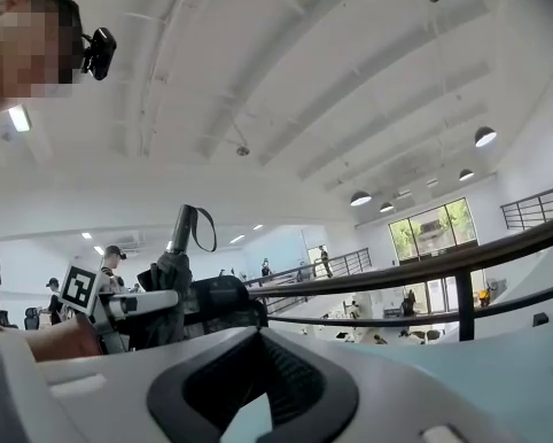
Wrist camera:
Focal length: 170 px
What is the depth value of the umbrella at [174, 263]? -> 0.26 m.
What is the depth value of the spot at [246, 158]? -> 3.93 m.
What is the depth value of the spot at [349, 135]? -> 4.04 m.
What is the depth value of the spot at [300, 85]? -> 2.58 m.
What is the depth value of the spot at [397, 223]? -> 6.00 m.
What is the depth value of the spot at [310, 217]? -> 5.11 m.
